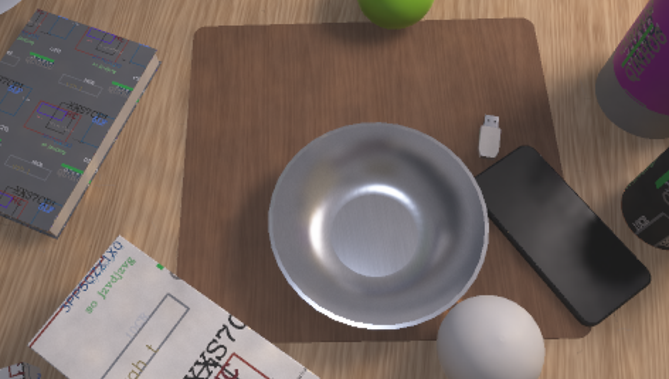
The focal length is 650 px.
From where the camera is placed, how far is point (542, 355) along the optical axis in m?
0.443

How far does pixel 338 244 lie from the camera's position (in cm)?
52.5

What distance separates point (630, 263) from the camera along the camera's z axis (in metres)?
0.519

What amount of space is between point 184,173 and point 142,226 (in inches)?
2.23

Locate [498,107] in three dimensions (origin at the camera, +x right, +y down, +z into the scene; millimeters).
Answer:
(144, -73, 581)

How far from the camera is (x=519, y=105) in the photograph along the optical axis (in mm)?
582

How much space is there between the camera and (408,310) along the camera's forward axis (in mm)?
486

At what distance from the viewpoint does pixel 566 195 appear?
1.773ft

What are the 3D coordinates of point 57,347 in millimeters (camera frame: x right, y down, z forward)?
(-186, 105, 430)

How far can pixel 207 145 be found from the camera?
0.562 meters

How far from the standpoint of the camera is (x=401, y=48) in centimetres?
60.4
